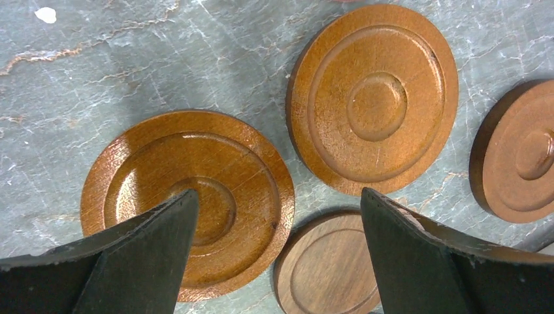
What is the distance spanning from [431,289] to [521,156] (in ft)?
0.64

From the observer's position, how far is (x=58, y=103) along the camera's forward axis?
0.13 metres

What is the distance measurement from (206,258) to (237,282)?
0.080 ft

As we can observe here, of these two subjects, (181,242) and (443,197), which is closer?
(181,242)

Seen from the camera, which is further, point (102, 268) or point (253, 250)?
point (253, 250)

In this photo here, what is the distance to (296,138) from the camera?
154 millimetres

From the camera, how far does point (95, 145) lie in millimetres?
140

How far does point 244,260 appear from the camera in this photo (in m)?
0.17

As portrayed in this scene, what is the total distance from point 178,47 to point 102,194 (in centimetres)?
8.1

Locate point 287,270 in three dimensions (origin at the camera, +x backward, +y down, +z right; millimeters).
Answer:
(-178, 71, 3)

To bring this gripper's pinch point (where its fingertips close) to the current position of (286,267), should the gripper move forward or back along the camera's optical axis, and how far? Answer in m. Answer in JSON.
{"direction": "forward", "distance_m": 0.028}

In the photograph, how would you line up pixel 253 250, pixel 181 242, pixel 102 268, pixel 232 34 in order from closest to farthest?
pixel 102 268 → pixel 181 242 → pixel 232 34 → pixel 253 250

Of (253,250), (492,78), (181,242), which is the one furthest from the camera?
(492,78)

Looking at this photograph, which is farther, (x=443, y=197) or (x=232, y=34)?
(x=443, y=197)

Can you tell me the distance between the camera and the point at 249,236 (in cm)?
16.4

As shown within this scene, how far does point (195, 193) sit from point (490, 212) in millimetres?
220

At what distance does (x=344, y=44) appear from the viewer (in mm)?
150

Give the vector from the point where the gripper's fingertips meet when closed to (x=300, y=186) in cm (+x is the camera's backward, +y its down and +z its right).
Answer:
(-2.5, -0.1, 1.3)

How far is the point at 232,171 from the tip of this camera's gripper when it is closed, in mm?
27

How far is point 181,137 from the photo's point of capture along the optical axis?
141mm

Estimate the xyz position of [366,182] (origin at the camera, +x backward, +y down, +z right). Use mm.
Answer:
(-173, 15, 52)

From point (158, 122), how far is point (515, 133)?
233 millimetres

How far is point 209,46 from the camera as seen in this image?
0.14m

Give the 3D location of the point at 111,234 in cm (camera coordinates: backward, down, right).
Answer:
(-8.7, 2.4, -5.3)

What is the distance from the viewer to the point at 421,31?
0.16 meters

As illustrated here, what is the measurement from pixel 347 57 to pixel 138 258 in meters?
0.14

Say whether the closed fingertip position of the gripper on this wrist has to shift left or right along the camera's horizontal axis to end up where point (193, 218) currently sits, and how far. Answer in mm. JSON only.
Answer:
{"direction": "left", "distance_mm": 42}
